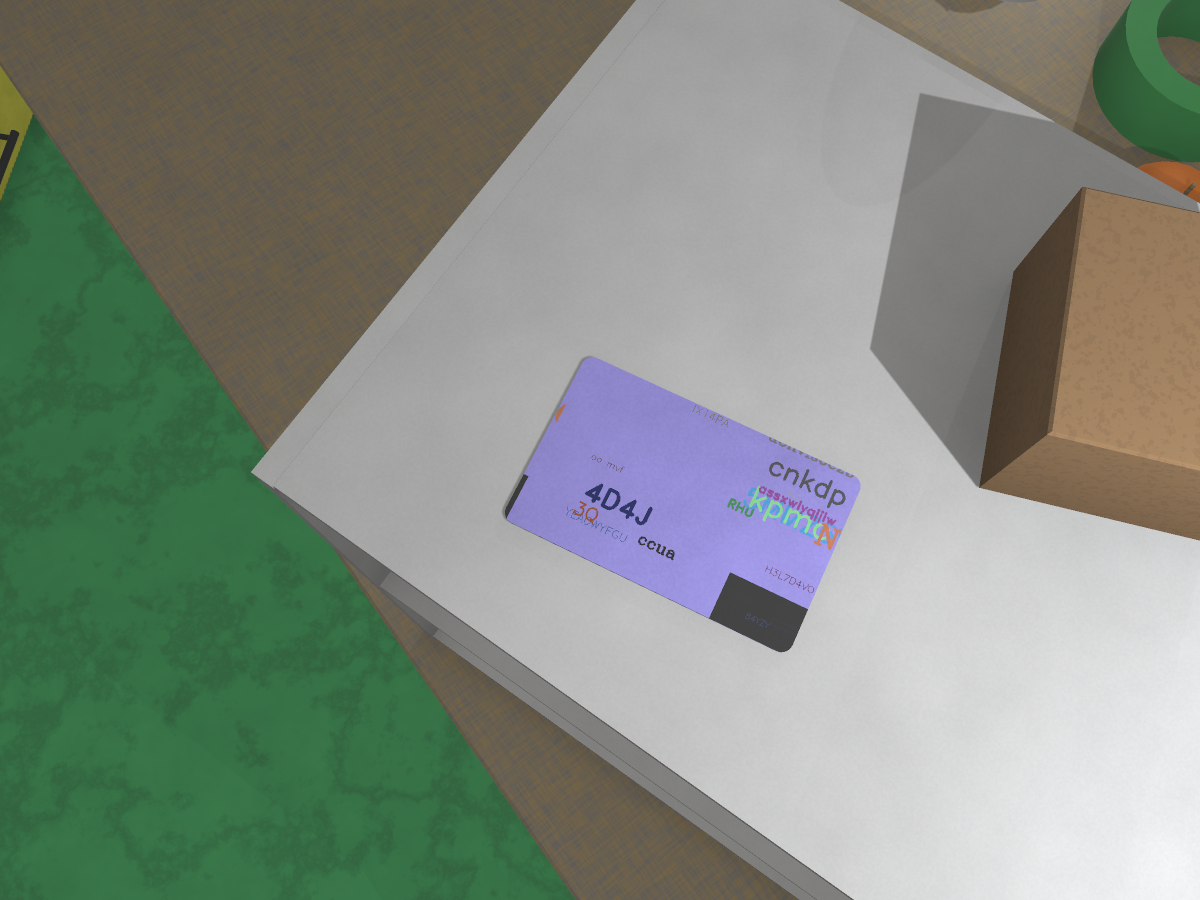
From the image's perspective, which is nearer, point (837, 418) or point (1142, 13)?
point (837, 418)

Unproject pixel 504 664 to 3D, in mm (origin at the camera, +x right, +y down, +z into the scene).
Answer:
(-39, 88, 456)

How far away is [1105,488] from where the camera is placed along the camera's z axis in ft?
0.942

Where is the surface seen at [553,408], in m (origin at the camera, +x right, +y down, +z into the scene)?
(-0.013, -0.012, 0.318)

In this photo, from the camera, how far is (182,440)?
57.99 inches

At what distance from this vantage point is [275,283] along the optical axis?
689 millimetres

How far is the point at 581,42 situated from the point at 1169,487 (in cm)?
56.3

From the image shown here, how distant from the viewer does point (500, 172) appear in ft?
1.112

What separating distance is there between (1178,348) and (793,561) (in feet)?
0.356

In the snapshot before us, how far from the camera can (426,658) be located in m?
0.623

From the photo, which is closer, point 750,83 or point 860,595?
point 860,595

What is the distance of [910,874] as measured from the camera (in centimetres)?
28.2

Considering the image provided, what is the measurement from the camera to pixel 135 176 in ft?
2.328

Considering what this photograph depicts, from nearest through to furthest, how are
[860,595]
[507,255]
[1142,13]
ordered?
[860,595] → [507,255] → [1142,13]

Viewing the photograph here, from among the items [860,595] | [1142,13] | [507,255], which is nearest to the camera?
[860,595]

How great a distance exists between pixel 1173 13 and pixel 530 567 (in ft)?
2.128

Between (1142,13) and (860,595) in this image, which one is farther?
(1142,13)

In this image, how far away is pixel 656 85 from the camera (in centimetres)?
34.9

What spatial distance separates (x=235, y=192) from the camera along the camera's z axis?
0.707 m

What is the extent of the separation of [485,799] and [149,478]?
0.602 meters

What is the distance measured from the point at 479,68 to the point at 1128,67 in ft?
1.339

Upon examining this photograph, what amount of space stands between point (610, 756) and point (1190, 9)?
595mm

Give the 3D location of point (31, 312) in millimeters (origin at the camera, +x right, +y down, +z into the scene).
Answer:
(-777, -188, 1525)
